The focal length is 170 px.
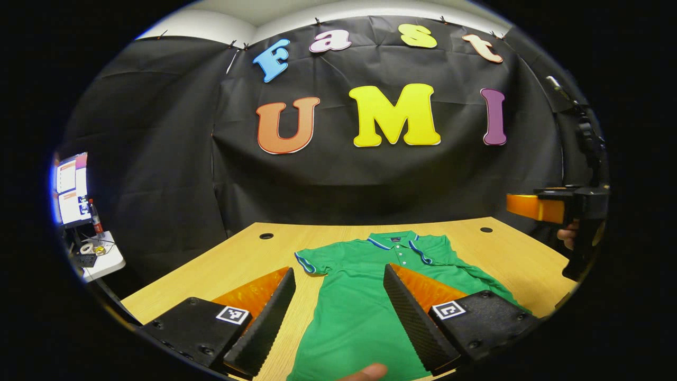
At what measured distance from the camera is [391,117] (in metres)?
0.625

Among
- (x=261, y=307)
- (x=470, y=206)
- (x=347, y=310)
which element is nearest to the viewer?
(x=261, y=307)

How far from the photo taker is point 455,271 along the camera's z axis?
286 millimetres

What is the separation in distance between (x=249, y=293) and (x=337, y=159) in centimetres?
66.1

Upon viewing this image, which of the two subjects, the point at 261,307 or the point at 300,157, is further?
the point at 300,157

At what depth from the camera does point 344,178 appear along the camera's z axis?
70.7cm

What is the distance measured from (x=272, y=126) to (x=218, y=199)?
0.543m

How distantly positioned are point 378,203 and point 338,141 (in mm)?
349

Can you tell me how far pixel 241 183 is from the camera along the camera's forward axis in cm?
77.8

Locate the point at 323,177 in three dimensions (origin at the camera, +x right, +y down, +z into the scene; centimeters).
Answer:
(-5.9, -7.4, 71.4)

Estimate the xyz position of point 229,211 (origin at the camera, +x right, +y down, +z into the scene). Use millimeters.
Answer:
(-603, 120, 798)

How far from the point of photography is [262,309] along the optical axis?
0.234 ft

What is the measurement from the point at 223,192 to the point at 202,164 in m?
0.217

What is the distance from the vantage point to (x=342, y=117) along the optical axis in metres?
0.671

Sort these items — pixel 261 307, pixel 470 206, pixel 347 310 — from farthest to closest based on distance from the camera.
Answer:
pixel 470 206 > pixel 347 310 > pixel 261 307

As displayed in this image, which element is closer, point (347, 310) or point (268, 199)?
point (347, 310)

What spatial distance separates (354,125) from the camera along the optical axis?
2.204ft

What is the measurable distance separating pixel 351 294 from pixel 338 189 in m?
0.511

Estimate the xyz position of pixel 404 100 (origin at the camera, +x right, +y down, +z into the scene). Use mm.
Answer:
(289, -452, 595)

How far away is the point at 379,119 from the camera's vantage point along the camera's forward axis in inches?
24.96

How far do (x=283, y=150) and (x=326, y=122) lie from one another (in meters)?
0.239

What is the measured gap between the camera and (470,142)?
56.5cm
